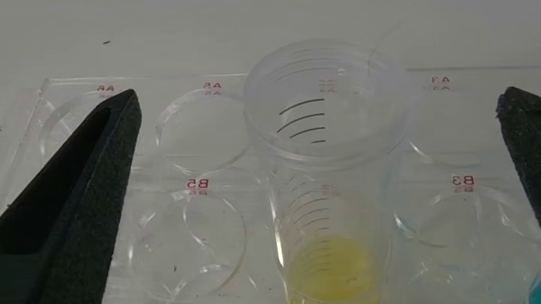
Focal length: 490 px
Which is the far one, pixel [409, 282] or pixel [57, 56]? Pixel [57, 56].
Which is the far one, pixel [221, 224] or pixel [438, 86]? Pixel [438, 86].
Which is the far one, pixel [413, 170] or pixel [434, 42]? Pixel [434, 42].
